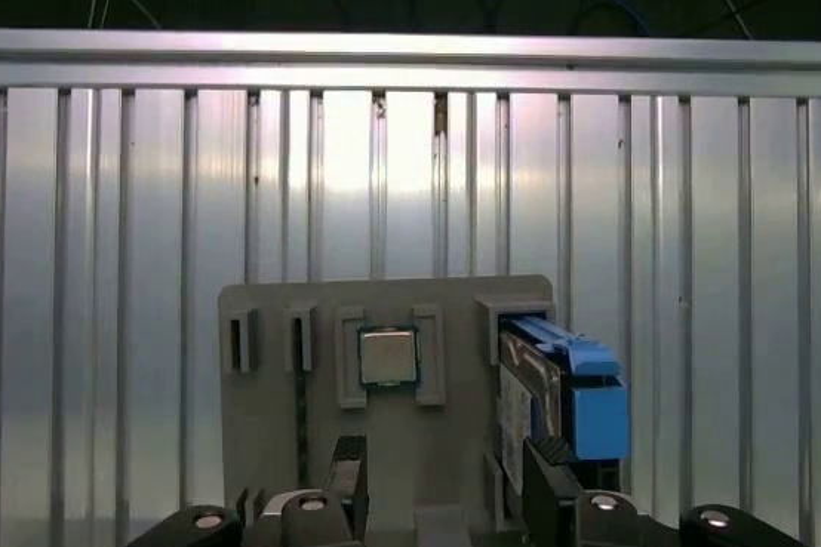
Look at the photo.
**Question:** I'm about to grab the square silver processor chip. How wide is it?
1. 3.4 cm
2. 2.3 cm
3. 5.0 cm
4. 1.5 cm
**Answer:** 1.

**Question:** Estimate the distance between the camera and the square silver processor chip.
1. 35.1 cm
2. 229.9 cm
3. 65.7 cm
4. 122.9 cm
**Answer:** 1.

